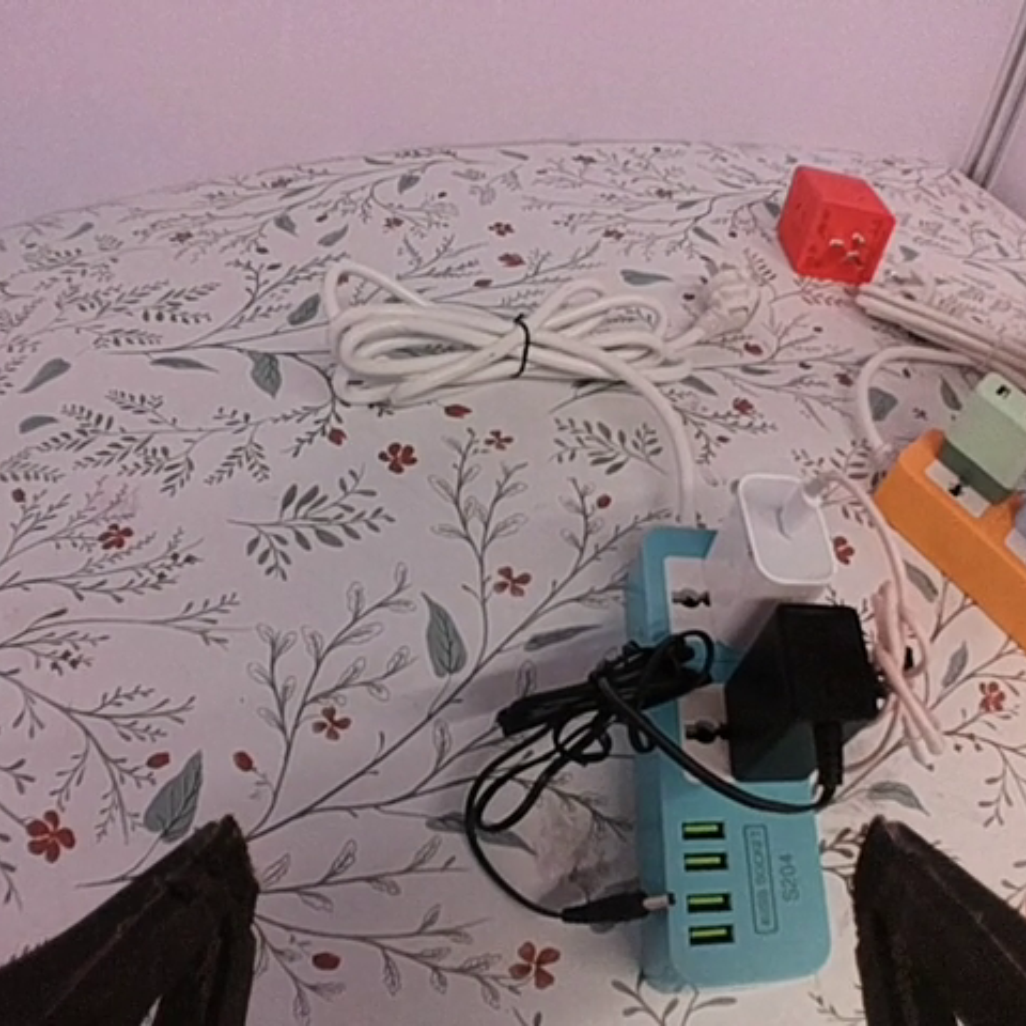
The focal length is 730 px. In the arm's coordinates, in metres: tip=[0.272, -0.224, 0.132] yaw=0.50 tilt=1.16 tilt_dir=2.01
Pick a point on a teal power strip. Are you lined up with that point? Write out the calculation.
Teal power strip: pixel (744, 924)
Going straight down, the gripper lands at: (494, 955)
Gap right in the image ~ 0.066 m
Gap up in the image ~ 0.005 m
Image right, in the arm's axes = (cos(yaw), sin(yaw)) = (cos(0.50), sin(0.50)) = (0.878, 0.479)
Image up, in the arm's axes = (-sin(yaw), cos(yaw)) = (-0.479, 0.878)
Move = gap right * image right + gap up * image up = 0.066 * (0.878, 0.479) + 0.005 * (-0.479, 0.878) = (0.056, 0.036) m
New position = tip + move = (0.272, -0.224) + (0.056, 0.036) = (0.328, -0.188) m
Distance to move = sqrt(0.056**2 + 0.036**2) = 0.067 m
Lined up (within 0.02 m)? 0.067 >= 0.02, so no
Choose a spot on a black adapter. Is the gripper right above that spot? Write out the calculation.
Black adapter: pixel (806, 685)
Going straight down, the gripper lands at: (494, 955)
Gap right in the image ~ 0.071 m
Gap up in the image ~ 0.057 m
Image right, in the arm's axes = (cos(yaw), sin(yaw)) = (cos(0.50), sin(0.50)) = (0.878, 0.479)
Image up, in the arm's axes = (-sin(yaw), cos(yaw)) = (-0.479, 0.878)
Move = gap right * image right + gap up * image up = 0.071 * (0.878, 0.479) + 0.057 * (-0.479, 0.878) = (0.035, 0.084) m
New position = tip + move = (0.272, -0.224) + (0.035, 0.084) = (0.307, -0.140) m
Distance to move = sqrt(0.035**2 + 0.084**2) = 0.091 m
Lined up (within 0.02 m)? 0.091 >= 0.02, so no
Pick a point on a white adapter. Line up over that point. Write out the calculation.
White adapter: pixel (768, 556)
Going straight down, the gripper lands at: (494, 955)
Gap right in the image ~ 0.070 m
Gap up in the image ~ 0.102 m
Image right, in the arm's axes = (cos(yaw), sin(yaw)) = (cos(0.50), sin(0.50)) = (0.878, 0.479)
Image up, in the arm's axes = (-sin(yaw), cos(yaw)) = (-0.479, 0.878)
Move = gap right * image right + gap up * image up = 0.070 * (0.878, 0.479) + 0.102 * (-0.479, 0.878) = (0.013, 0.123) m
New position = tip + move = (0.272, -0.224) + (0.013, 0.123) = (0.285, -0.101) m
Distance to move = sqrt(0.013**2 + 0.123**2) = 0.124 m
Lined up already (within 0.02 m)? 0.124 >= 0.02, so no
